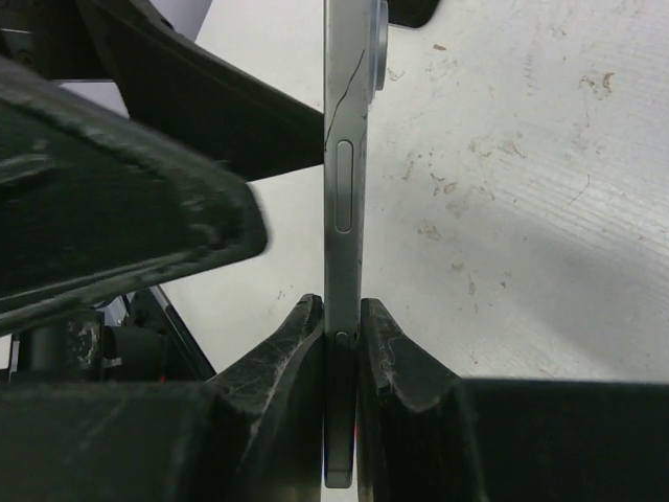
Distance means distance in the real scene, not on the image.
The vector from point (x=31, y=209) to point (x=297, y=358) has a length of 5.4 centimetres.
In camera coordinates, point (x=632, y=206) has a depth of 23.2 centimetres.
Point (x=297, y=358) is at a depth of 9.2 centimetres.
Point (x=314, y=455) lies at a distance from point (x=523, y=145) of about 24.2 centimetres.
Point (x=31, y=209) and point (x=592, y=189) differ in depth, and the closer of them is point (x=31, y=209).
Along the camera's viewing axis, point (x=523, y=145) is 27.8 centimetres out.
In the real scene, point (x=395, y=359) and point (x=632, y=206) are separated by 20.7 centimetres, point to point.
Point (x=395, y=359) appears at a camera distance of 9.1 centimetres.
